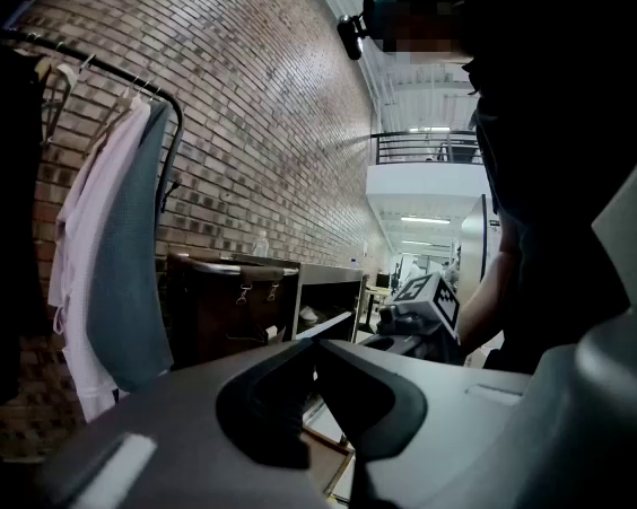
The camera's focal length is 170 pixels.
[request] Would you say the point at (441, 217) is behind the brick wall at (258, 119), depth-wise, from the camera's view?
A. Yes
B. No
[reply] A. Yes
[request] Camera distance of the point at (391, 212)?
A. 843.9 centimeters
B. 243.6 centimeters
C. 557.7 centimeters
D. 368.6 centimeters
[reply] D. 368.6 centimeters
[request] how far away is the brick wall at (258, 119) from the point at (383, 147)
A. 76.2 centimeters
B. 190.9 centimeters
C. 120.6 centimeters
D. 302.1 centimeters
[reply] D. 302.1 centimeters
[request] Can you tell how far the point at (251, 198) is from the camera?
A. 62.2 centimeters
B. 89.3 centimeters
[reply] B. 89.3 centimeters
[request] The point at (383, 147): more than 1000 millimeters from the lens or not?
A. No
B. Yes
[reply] B. Yes
